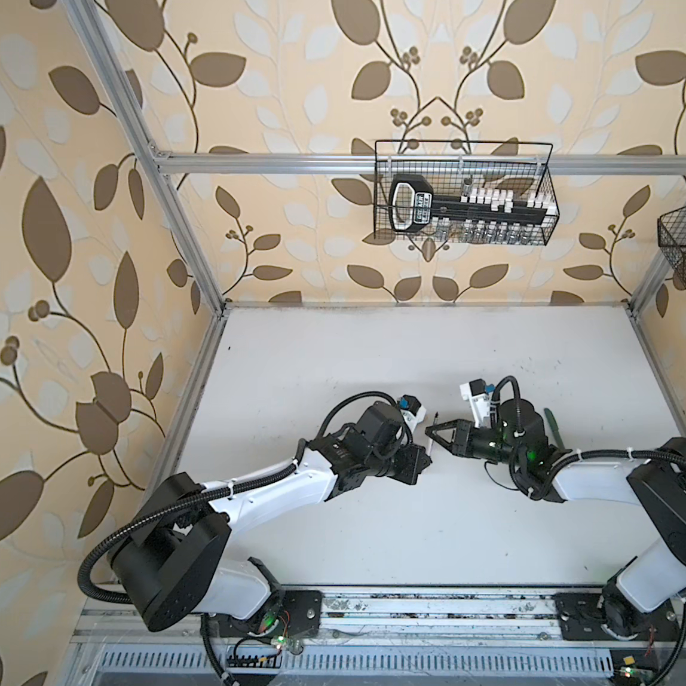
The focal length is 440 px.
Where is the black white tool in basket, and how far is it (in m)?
(413, 204), 0.847 m
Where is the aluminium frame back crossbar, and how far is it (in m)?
(159, 162), 0.923 m
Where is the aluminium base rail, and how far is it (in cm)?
(367, 633), 73.8 cm
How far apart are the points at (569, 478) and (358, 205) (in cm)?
73.1
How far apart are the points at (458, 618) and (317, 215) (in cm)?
88.2
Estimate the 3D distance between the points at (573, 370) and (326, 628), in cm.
77.7
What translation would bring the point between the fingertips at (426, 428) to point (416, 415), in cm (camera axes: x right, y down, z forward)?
-2.4, -3.9, -8.0
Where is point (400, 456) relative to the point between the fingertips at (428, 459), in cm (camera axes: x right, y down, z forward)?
-5.4, -3.1, -10.0
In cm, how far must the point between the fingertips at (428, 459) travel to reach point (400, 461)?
11.9
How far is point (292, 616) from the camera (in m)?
0.745
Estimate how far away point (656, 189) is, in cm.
99.1
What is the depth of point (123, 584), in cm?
44.5
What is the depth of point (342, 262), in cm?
115.6
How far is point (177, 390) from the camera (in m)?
1.074
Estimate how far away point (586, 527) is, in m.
0.860
